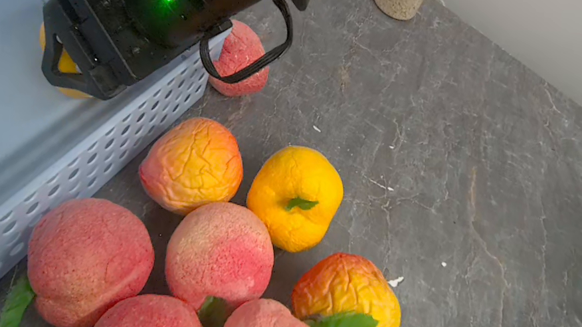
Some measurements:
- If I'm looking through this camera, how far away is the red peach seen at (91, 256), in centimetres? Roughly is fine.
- 25 centimetres
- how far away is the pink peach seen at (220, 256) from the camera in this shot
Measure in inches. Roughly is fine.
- 11 inches
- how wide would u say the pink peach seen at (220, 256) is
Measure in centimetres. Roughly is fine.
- 7 centimetres
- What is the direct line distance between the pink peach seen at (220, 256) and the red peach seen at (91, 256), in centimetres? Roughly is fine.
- 7 centimetres
